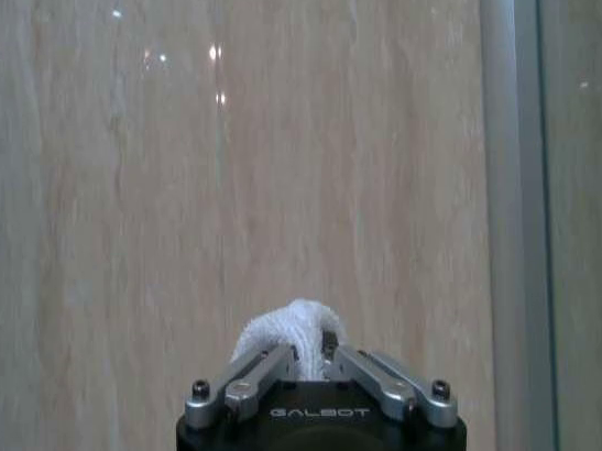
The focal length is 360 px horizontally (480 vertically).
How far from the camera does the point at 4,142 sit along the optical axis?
30.3 centimetres

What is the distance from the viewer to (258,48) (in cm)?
32.6

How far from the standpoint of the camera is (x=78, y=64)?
12.21 inches

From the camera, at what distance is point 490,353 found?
344mm

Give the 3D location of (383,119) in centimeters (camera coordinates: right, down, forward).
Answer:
(7.7, -7.4, 33.7)

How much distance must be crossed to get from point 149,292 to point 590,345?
1.378 ft

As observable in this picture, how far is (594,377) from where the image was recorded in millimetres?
358

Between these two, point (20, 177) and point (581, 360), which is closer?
point (20, 177)

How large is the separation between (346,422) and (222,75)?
264mm

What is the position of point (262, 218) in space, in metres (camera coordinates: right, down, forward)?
(-0.035, -0.005, 0.325)

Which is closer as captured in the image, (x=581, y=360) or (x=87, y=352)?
(x=87, y=352)

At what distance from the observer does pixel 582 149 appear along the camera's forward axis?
346 millimetres

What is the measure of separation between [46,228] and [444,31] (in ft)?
1.27

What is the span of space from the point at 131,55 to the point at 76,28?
51mm

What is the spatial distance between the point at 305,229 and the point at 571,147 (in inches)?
10.13

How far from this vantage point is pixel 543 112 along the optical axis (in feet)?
1.05

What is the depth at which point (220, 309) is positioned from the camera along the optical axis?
0.32 metres

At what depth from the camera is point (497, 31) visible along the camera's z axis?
0.33 m

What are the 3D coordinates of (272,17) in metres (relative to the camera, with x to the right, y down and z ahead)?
(-0.027, -0.143, 0.328)

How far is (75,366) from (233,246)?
0.520 ft
